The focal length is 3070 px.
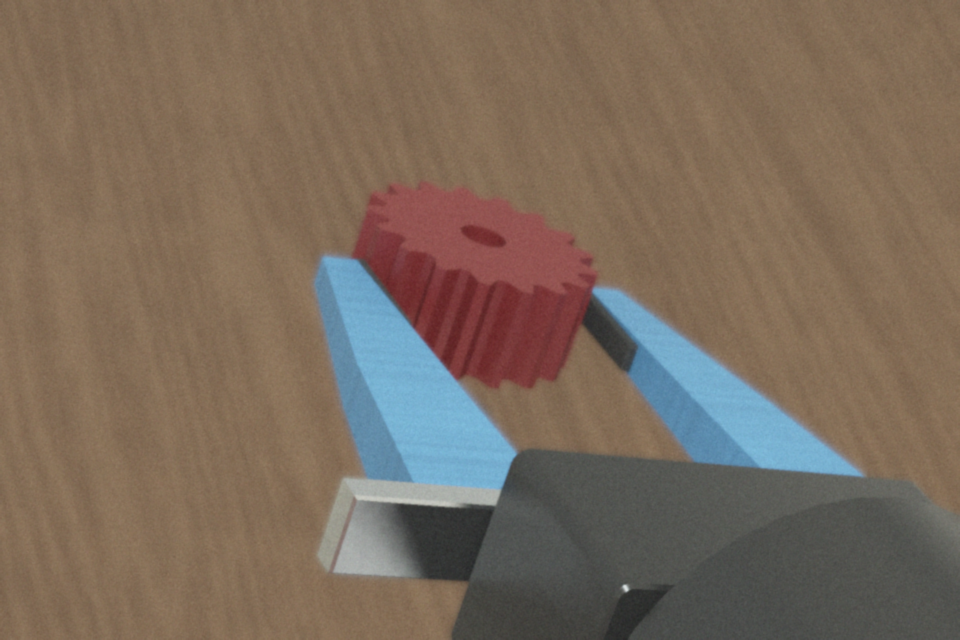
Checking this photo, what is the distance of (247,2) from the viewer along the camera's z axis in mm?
2561

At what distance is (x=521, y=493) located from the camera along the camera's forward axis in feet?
1.496

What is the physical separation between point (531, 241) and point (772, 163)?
1994 millimetres

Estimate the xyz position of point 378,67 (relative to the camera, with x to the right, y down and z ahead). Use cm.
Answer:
(-8.4, -20.8, 252.5)

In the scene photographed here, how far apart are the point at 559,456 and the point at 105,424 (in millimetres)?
1668

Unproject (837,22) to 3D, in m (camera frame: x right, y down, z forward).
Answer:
(0.319, -0.266, 2.739)

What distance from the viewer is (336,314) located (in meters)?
0.522

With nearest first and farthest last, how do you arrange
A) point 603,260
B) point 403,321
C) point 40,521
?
point 403,321 < point 40,521 < point 603,260

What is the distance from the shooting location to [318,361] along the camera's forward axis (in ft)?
7.243

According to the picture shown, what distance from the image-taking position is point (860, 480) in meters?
0.487

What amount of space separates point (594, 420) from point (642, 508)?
1.770 metres

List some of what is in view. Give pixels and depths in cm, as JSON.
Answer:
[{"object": "gear", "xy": [479, 280], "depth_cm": 53.5}]

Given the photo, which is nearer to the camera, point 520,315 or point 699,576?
point 699,576

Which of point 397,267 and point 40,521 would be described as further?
point 40,521

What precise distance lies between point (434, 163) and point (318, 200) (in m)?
0.118

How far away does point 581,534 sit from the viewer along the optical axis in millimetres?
441

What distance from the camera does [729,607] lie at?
42.0cm

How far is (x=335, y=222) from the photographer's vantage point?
2344mm
